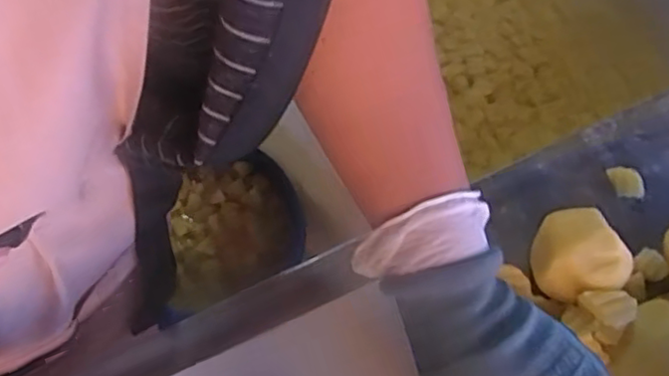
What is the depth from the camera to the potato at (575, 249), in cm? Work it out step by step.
Opposite edges: (529, 255), (632, 255)
Actual size across the view ≈ 6.7 cm
Size in pixels = 632 − 529 = 103 px
Focal length ≈ 640 px
Distance from the camera = focal length × actual size / size in pixels = 640 × 6.7 / 103 = 41.6 cm
